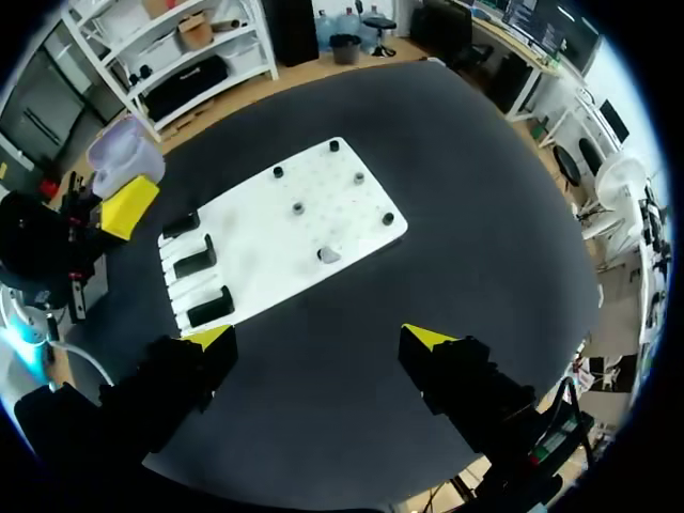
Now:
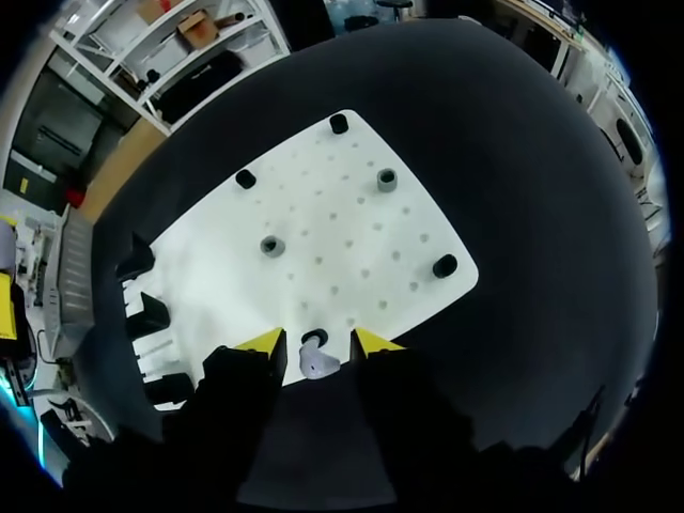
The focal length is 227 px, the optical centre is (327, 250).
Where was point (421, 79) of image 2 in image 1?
[385, 117]
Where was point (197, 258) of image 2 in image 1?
[241, 218]
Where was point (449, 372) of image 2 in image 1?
[397, 277]
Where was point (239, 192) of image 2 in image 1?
[273, 180]
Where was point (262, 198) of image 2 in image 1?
[288, 184]
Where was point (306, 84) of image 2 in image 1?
[310, 114]
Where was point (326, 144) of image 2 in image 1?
[326, 157]
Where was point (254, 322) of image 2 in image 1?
[285, 251]
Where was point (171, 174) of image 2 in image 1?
[206, 165]
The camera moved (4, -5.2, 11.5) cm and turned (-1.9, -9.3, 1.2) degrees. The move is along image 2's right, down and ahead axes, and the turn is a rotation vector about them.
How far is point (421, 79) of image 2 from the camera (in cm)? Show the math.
Match in image 1: (385, 117)
Lens distortion: too large to triangulate
Depth by eye ≈ 16.0 cm
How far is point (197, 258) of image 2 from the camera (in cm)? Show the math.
Match in image 1: (241, 218)
Lens distortion: too large to triangulate
Depth by eye ≈ 15.7 cm
